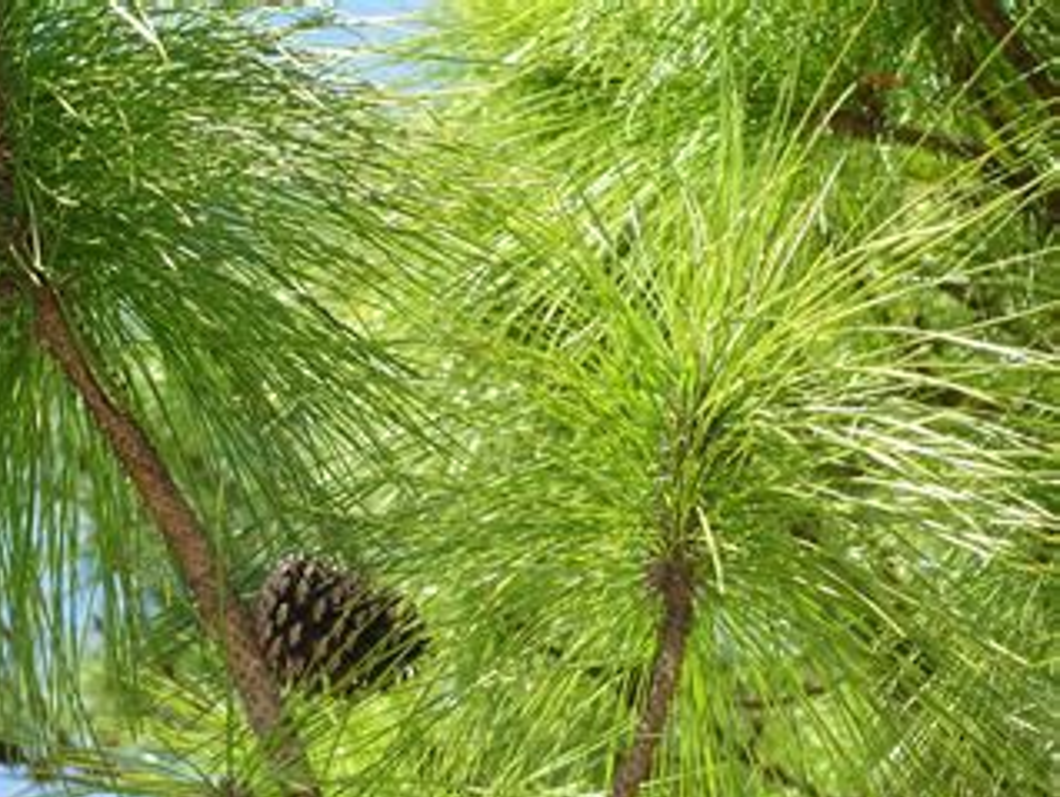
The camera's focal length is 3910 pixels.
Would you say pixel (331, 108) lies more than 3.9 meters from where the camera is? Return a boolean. False
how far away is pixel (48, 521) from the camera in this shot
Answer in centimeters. Along the camera's viewing axis, pixel (48, 521) is 178.4 centimeters out.
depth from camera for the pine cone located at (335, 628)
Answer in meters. In camera coordinates, the pine cone located at (335, 628) has a depth of 1.785 meters.
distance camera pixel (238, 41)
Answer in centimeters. Along the camera's viewing axis, pixel (238, 41) is 179.6 centimeters out.
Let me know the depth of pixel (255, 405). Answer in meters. In camera coordinates, pixel (255, 405) has a depth of 1.783 meters.
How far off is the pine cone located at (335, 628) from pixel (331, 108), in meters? Pixel (331, 108) and the pine cone located at (335, 628) sit about 0.238 meters from each other.
